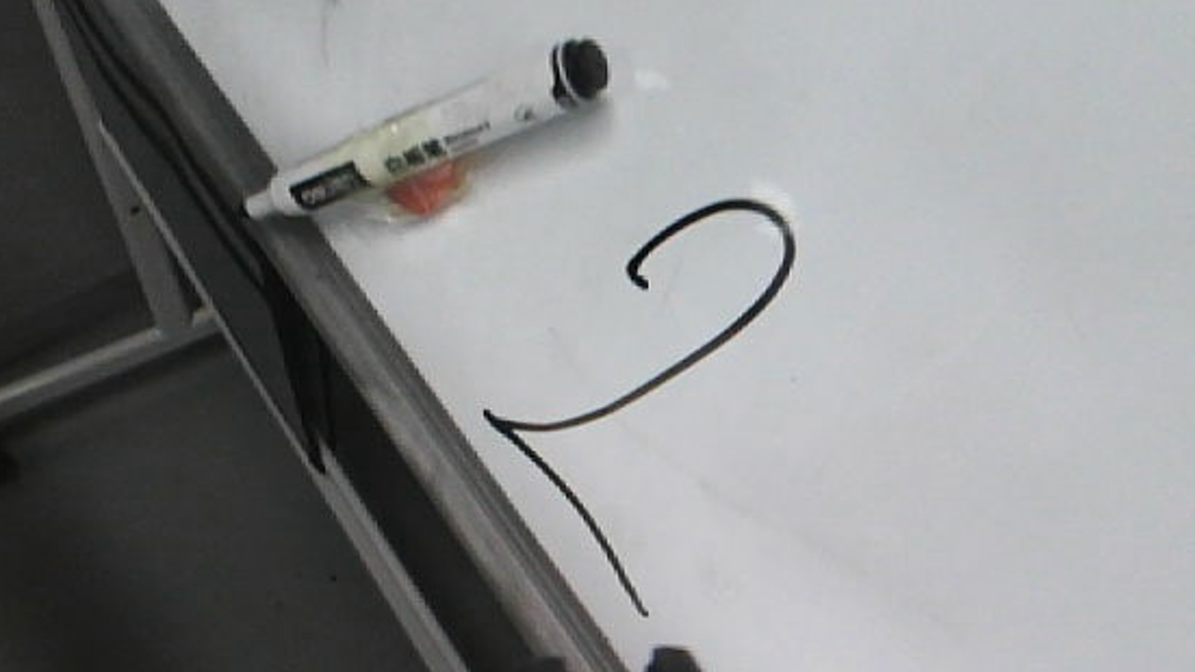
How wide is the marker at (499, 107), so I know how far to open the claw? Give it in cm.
1.5 centimetres.
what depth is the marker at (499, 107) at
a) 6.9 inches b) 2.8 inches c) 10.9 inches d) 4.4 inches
c
